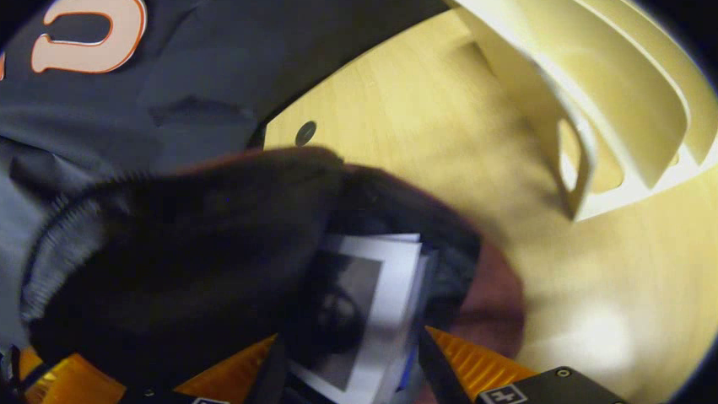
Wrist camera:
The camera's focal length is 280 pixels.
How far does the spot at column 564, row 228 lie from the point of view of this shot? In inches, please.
It's roughly 8.4 in from the lens.
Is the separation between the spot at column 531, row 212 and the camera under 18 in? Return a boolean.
true
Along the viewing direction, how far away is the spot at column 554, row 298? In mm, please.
It's about 198 mm away.
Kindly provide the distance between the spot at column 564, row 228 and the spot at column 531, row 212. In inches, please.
About 1.6 in apart.
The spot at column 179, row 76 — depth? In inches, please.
Depth: 14.3 in.
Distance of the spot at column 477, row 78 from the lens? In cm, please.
Roughly 32.3 cm from the viewpoint.
